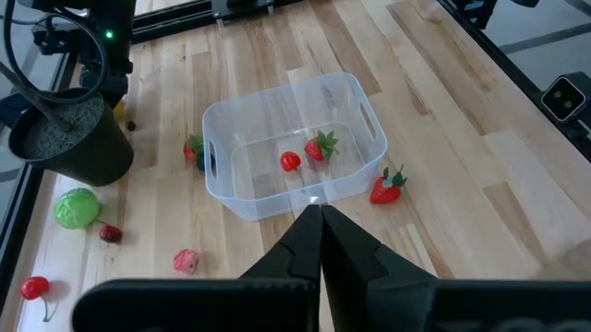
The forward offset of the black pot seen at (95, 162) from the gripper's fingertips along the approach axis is 268 millimetres.
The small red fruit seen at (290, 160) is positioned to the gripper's left.
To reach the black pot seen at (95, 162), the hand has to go left.
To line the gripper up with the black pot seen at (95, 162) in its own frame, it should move 274 millimetres left and 69 millimetres down.
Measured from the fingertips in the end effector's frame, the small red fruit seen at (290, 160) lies 21 millimetres left, 67 millimetres down and 271 millimetres forward.
